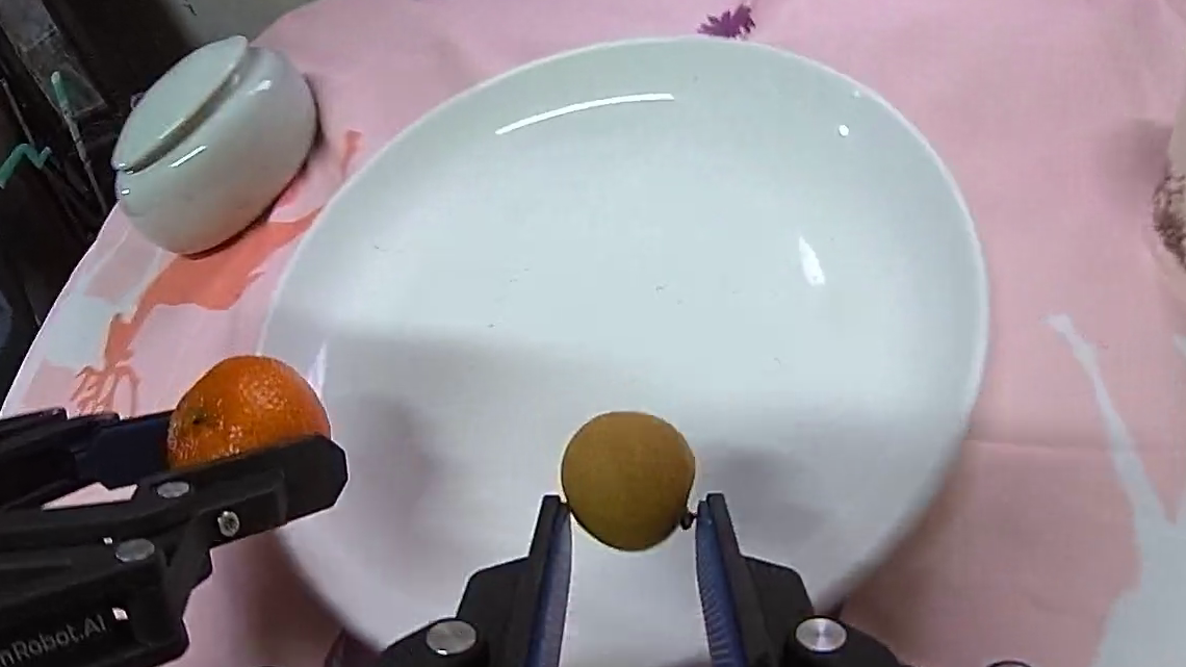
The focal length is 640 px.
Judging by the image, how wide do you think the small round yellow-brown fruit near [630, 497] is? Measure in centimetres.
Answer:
Best guess: 2.5 centimetres.
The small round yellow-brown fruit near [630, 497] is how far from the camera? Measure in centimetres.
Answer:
I'd estimate 11.1 centimetres.
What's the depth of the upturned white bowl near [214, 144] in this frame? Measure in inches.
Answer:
The upturned white bowl near [214, 144] sits about 10.7 inches away.
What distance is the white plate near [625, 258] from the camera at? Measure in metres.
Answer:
Estimated at 0.233 metres.
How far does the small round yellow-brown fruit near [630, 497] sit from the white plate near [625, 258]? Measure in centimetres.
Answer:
Approximately 13.6 centimetres.
